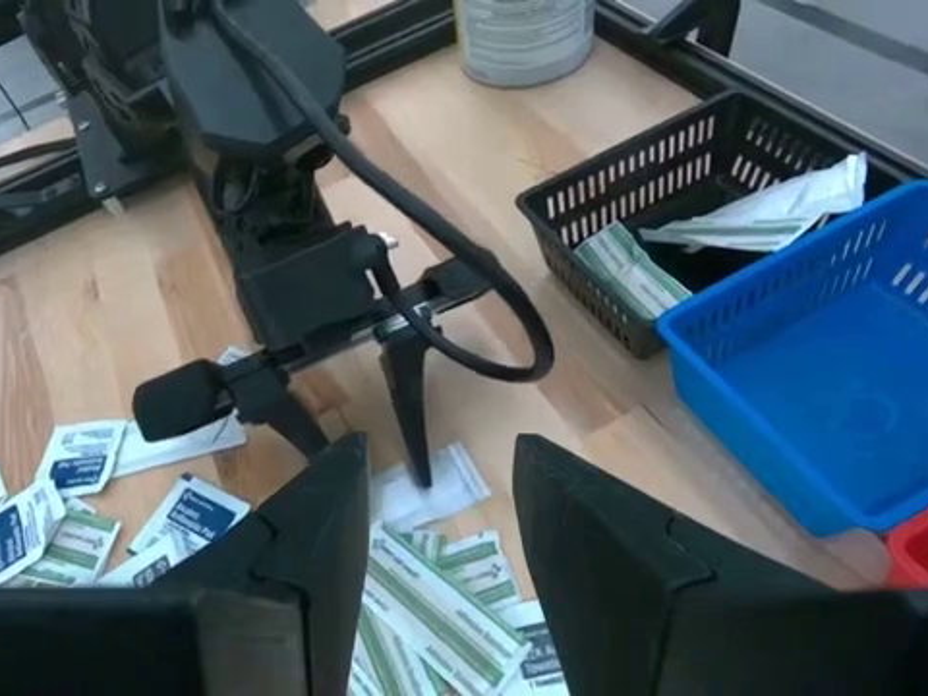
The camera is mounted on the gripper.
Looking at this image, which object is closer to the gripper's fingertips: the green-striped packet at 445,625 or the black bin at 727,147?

green-striped packet

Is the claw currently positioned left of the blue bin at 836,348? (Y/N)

Y

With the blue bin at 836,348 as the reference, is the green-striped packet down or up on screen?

down

